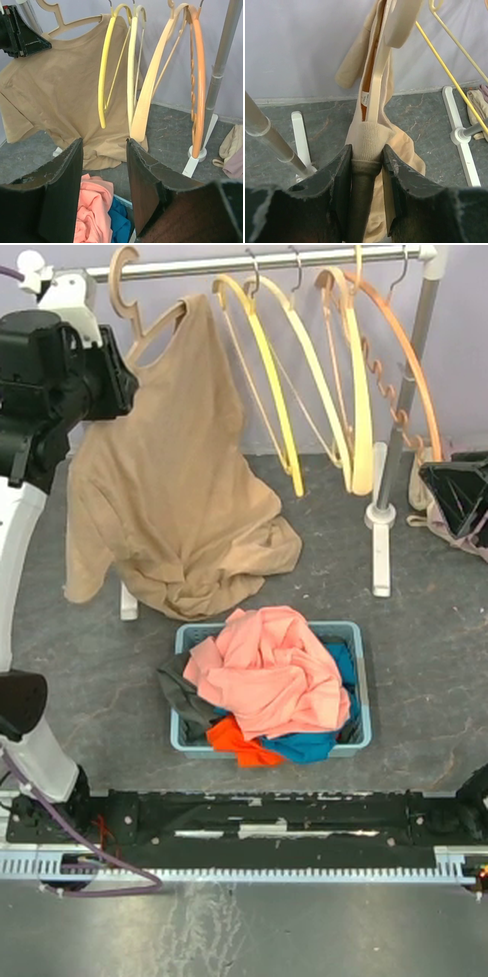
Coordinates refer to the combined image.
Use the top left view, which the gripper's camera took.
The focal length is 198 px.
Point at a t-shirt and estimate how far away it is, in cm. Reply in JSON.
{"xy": [56, 86], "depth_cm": 55.9}
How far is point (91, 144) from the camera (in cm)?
72.0
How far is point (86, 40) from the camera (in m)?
0.546
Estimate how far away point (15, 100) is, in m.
0.498
